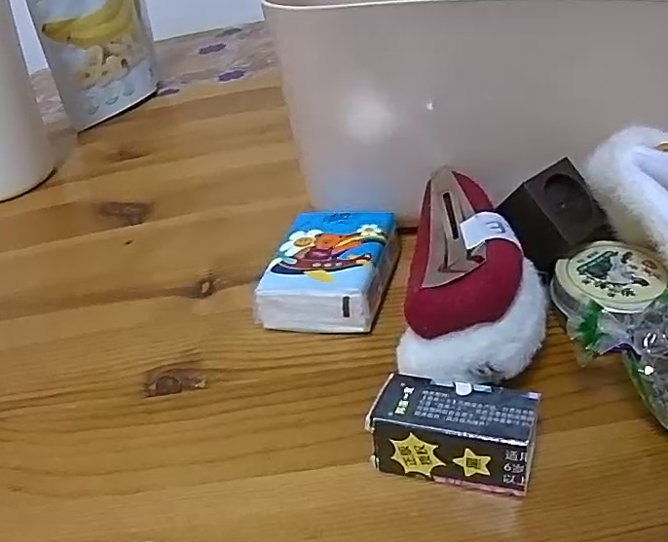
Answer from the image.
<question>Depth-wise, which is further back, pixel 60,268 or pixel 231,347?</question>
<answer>pixel 60,268</answer>
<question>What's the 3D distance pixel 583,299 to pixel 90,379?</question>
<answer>20.5 cm</answer>
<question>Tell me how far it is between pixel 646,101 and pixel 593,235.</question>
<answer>6.9 cm</answer>
